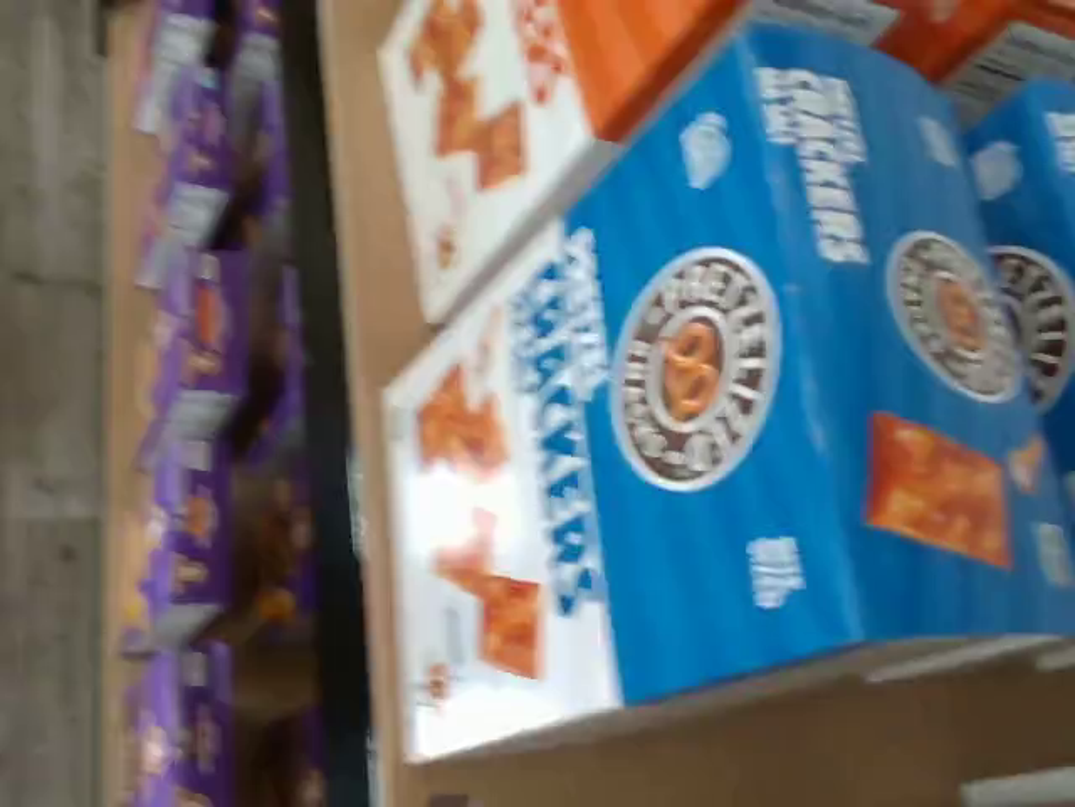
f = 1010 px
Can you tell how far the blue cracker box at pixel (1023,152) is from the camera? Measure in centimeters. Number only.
29.8
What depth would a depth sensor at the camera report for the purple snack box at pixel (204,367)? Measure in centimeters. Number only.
85.0
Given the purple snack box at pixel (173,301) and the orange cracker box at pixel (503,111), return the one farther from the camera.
purple snack box
